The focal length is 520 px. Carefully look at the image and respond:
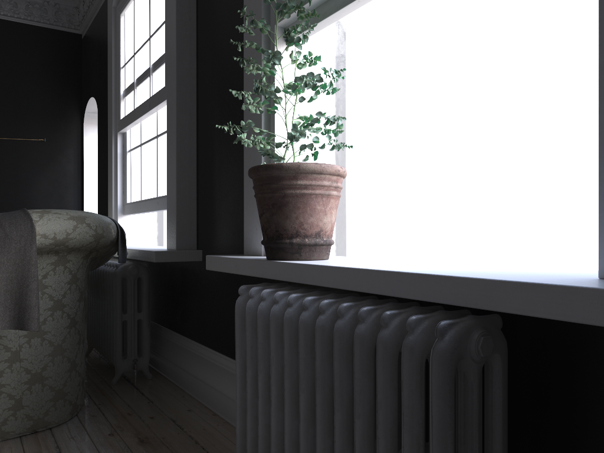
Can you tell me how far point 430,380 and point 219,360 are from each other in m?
2.03

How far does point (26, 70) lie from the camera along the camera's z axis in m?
6.23

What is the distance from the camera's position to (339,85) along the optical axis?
253 centimetres

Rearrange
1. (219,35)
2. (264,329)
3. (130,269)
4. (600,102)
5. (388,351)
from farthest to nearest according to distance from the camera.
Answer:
(130,269) > (219,35) > (264,329) > (388,351) > (600,102)

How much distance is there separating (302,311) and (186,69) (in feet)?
7.13

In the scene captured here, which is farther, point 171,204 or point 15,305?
point 171,204

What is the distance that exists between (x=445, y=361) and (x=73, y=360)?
2.38 m

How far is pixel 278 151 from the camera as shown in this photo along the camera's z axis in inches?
88.5

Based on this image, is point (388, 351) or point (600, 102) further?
point (388, 351)

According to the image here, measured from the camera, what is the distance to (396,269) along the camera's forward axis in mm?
1403

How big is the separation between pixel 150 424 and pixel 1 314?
944 millimetres

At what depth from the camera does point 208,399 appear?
303 centimetres

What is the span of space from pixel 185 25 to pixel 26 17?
411cm

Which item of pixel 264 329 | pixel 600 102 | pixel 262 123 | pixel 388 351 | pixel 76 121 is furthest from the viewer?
pixel 76 121

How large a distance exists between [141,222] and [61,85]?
2783mm

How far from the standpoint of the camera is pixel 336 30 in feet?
8.27

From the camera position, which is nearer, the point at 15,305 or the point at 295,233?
the point at 295,233

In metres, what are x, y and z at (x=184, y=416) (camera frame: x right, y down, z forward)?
(-0.65, 0.99, 2.89)

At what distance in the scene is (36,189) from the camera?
6.29m

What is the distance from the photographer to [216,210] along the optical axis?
9.97ft

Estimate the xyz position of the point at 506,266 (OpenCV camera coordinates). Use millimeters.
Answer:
(588, 86, 1502)

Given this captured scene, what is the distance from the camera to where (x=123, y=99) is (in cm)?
450

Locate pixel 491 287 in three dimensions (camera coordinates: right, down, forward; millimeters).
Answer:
(395, 106, 1093)
